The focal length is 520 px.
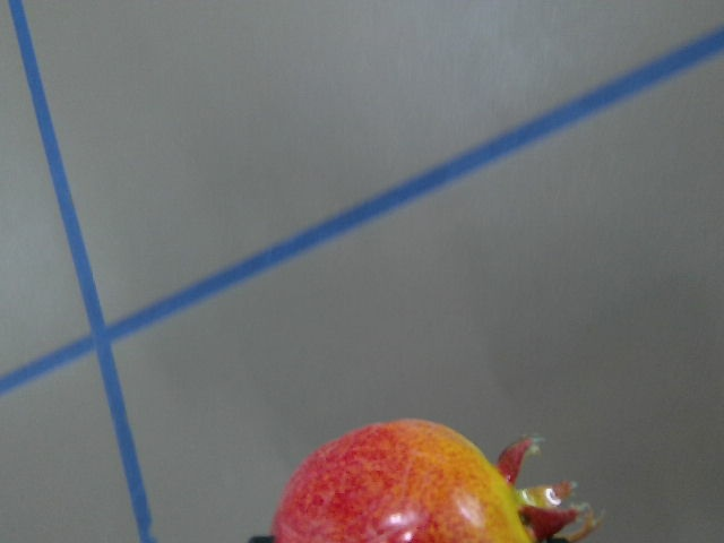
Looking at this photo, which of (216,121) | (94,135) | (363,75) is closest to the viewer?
(363,75)

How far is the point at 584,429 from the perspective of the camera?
221mm

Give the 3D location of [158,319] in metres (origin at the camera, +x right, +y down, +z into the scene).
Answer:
(-0.111, 0.027, 0.284)

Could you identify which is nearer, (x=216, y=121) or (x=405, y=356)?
(x=405, y=356)

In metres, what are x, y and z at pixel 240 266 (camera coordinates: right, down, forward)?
(-0.064, -0.002, 0.274)

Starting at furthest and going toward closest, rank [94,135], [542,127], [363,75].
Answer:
1. [94,135]
2. [363,75]
3. [542,127]

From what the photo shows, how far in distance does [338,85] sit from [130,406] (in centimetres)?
20.5

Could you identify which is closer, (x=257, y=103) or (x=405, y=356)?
(x=405, y=356)

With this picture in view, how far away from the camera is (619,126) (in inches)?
9.08

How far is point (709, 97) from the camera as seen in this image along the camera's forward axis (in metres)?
0.222

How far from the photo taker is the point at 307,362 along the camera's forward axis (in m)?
0.258

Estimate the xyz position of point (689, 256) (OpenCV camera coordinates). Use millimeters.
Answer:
(137, -6, 217)

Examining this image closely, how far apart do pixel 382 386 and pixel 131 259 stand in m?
0.159

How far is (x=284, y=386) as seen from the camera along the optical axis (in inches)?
10.24

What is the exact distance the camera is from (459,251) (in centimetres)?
24.4

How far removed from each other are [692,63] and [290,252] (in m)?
0.202

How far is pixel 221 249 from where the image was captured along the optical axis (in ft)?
0.913

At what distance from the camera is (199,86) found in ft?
0.966

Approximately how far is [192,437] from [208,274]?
0.085 metres

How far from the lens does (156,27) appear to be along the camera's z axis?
0.307 m

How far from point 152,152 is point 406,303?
17.1 centimetres

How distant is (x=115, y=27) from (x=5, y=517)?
29.5 centimetres
